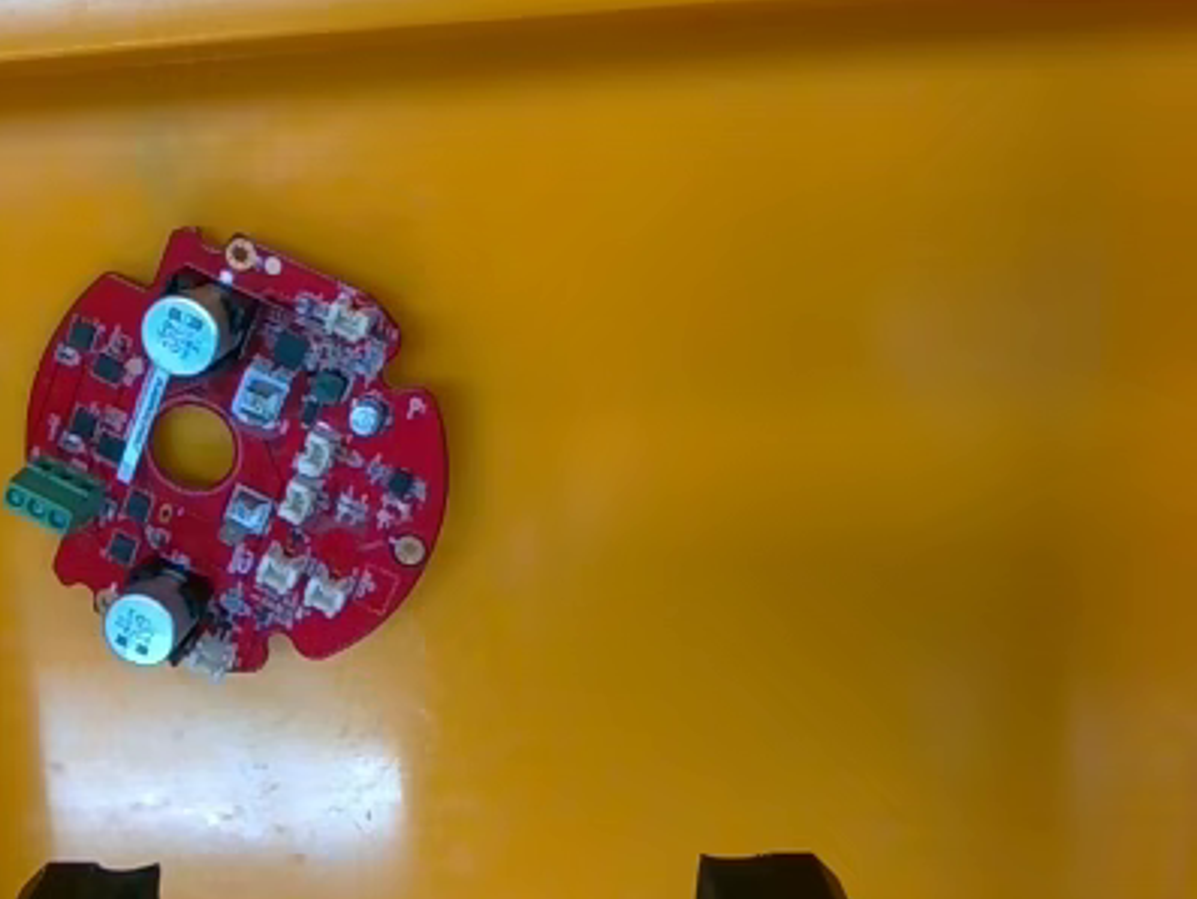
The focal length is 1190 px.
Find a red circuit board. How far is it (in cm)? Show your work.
Location: (369, 523)
Opposite edges: (42, 360), (430, 554)
Apparent size = sqrt((430 - 42)^2 + (554 - 360)^2) = 434 px
Actual size ≈ 9.1 cm
Depth = focal length * actual size / apparent size = 1190 * 9.1 / 434 = 25.0 cm
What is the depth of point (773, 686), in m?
0.269
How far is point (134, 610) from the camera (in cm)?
23.9
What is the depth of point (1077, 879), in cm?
28.2
